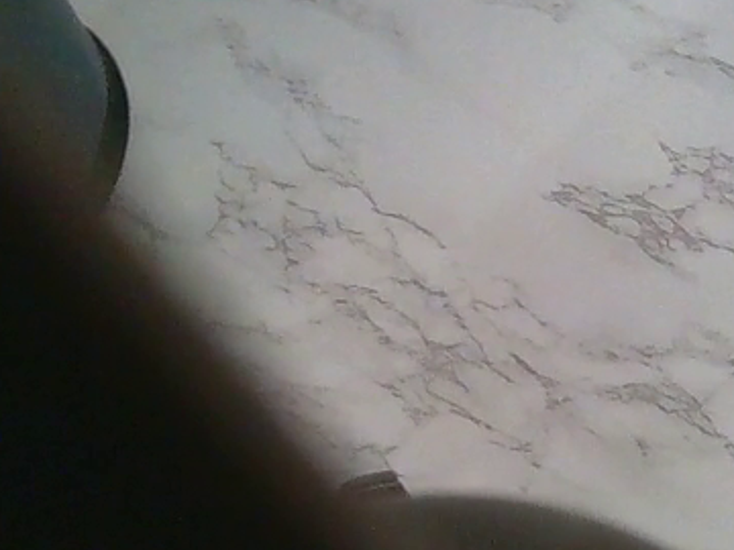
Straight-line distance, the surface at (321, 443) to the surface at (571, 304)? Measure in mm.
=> 109 mm
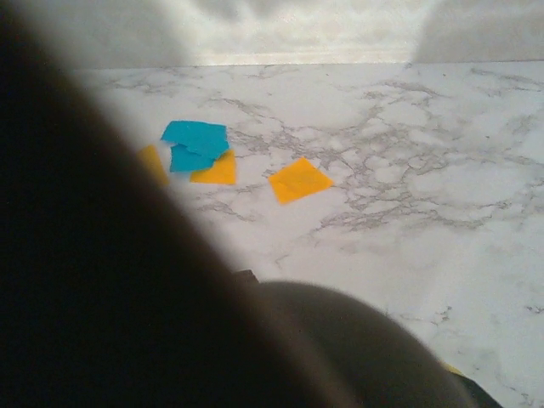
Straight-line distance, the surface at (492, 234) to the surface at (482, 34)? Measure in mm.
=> 274 mm
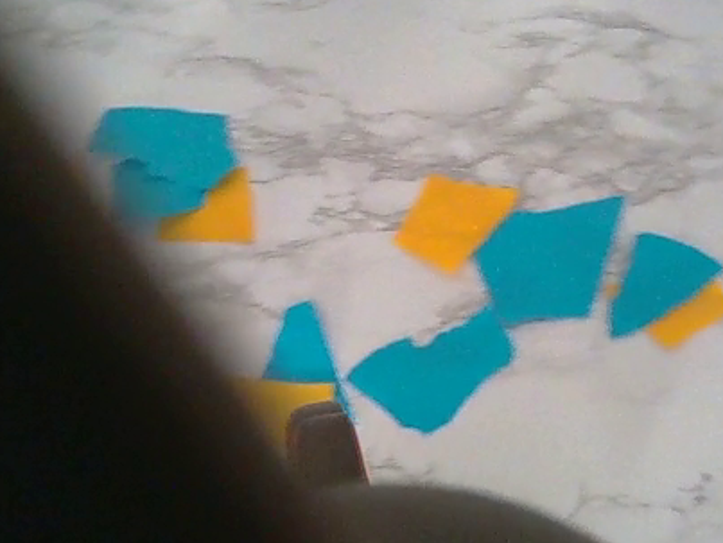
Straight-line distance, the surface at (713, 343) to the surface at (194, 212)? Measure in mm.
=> 271 mm
